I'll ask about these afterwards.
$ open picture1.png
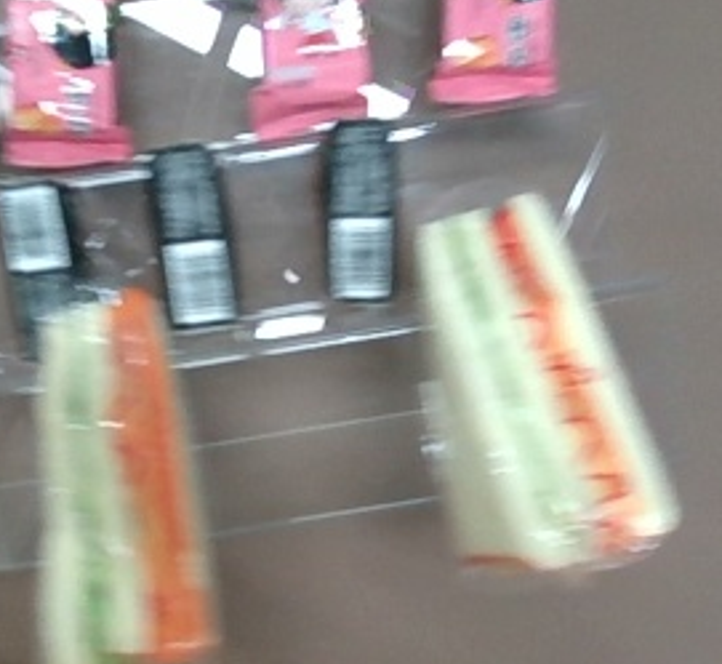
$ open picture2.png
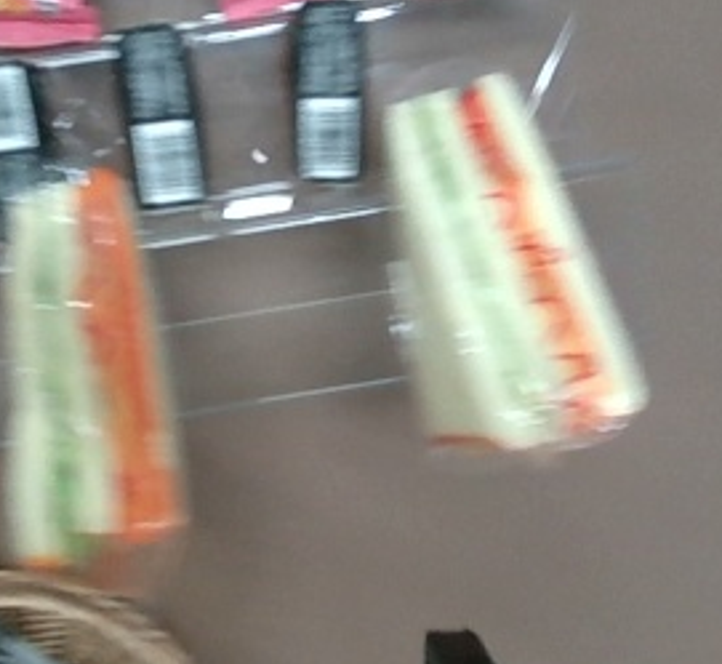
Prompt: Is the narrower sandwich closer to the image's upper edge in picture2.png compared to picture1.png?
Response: yes

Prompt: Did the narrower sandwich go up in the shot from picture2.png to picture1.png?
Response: no

